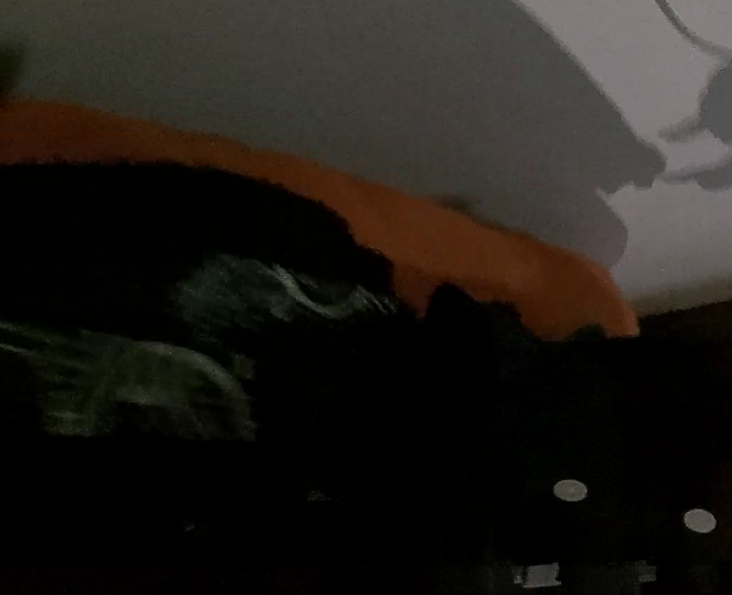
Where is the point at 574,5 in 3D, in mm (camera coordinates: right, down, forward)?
(106, -161, 177)

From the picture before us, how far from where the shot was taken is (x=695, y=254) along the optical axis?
44.3 centimetres

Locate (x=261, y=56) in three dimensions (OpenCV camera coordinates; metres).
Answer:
(-0.072, -0.150, 0.240)

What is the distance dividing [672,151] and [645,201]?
88mm

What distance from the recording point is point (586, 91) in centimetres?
24.0

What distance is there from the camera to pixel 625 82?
223 millimetres

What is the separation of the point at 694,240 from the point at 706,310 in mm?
300

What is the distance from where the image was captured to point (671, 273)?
0.502 meters

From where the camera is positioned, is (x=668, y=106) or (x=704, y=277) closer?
(x=668, y=106)

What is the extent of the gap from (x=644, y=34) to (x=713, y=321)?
2.086ft

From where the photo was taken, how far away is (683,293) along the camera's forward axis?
1.878 feet

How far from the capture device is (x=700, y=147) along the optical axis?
10.26 inches

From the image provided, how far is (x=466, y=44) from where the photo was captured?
224 mm

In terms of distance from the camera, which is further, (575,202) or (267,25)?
(575,202)

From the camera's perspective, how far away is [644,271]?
512 mm

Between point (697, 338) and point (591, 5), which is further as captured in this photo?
point (697, 338)

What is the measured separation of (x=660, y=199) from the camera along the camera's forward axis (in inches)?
13.70

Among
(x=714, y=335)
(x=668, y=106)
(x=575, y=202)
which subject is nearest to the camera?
(x=668, y=106)

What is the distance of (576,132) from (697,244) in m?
0.285

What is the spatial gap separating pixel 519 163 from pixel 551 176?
3.6cm

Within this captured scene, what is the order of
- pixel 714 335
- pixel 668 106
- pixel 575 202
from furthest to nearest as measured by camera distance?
pixel 714 335 → pixel 575 202 → pixel 668 106

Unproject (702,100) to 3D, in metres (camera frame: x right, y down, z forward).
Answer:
(0.228, -0.141, 0.212)

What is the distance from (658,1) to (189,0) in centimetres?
26.4
